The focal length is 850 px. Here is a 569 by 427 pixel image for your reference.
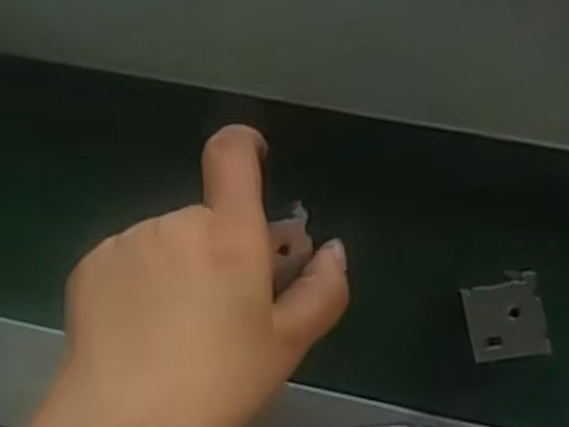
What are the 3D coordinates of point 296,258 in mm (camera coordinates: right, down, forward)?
(4, 17, 333)

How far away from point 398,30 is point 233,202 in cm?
13.5

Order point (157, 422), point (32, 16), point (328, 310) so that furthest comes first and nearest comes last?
point (32, 16), point (328, 310), point (157, 422)

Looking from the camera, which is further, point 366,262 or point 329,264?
point 366,262

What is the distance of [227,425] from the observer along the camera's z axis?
28.3 cm

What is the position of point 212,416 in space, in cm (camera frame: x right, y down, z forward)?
(-2.4, 6.6, 27.9)

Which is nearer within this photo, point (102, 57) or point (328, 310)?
point (328, 310)

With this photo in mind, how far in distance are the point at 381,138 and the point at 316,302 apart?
0.162 m

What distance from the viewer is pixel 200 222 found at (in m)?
0.294

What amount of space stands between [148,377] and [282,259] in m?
0.082

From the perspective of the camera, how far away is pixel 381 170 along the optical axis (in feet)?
1.509

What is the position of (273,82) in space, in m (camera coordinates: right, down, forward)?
(-0.006, -0.059, 0.388)

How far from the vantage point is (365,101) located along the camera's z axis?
0.392 m

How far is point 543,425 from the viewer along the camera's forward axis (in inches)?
17.60

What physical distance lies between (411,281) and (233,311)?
199 mm

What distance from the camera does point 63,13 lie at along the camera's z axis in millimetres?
365

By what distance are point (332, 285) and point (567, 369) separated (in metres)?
0.180

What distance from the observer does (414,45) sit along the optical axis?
389 millimetres

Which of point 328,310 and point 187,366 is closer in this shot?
point 187,366

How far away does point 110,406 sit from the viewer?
269mm

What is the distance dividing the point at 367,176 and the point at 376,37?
9.3cm

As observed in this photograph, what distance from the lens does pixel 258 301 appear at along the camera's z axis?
11.41 inches

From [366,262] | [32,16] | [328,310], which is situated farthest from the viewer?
[366,262]
